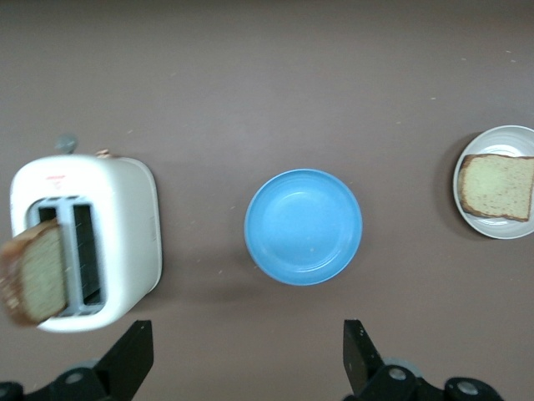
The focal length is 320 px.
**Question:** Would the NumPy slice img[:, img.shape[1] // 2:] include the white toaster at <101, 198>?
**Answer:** no

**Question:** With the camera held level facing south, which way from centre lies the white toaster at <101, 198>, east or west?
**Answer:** east

